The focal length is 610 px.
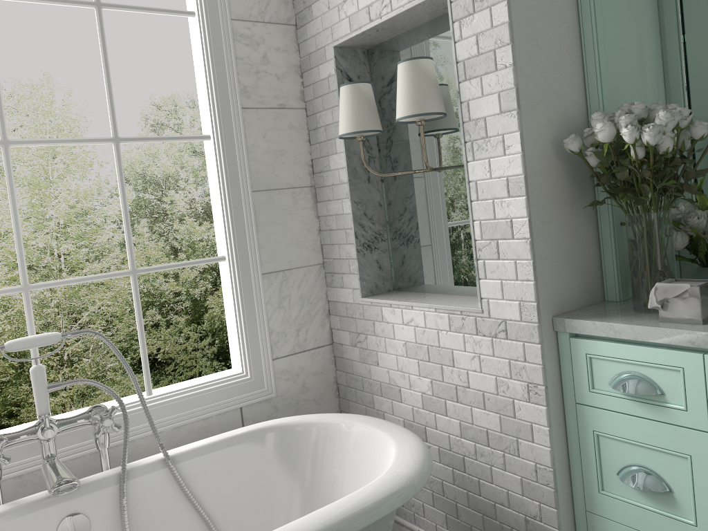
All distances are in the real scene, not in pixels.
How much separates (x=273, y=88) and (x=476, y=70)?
1.08m

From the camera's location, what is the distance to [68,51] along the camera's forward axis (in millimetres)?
7001

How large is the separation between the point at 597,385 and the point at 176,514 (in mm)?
1487

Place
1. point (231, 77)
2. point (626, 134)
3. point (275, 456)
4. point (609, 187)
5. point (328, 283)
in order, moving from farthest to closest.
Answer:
point (328, 283) → point (231, 77) → point (275, 456) → point (609, 187) → point (626, 134)

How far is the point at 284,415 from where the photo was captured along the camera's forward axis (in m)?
2.76

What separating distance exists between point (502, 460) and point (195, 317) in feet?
20.4

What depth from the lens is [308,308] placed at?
284 centimetres

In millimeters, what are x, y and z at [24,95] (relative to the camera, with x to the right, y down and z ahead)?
(-3618, -1581, 6728)

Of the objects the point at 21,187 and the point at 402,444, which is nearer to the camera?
the point at 402,444

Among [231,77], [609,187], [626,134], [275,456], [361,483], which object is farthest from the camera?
[231,77]

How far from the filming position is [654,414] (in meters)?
1.73

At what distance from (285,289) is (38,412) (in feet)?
3.62

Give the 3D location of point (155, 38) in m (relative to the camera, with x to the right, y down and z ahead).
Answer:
(-2.46, -2.49, 7.58)

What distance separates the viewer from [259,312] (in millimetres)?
2691

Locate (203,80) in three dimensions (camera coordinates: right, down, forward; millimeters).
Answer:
(-638, -675, 2599)

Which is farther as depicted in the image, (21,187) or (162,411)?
(21,187)

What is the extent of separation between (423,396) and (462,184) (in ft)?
2.77

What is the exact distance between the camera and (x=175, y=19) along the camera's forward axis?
25.4 feet

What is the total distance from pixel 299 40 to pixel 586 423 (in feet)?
6.58

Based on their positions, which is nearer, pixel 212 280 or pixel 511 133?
pixel 511 133

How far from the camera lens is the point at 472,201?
6.85 feet

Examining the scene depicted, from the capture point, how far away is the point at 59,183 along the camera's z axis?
6910 mm

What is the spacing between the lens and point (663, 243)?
72.0 inches
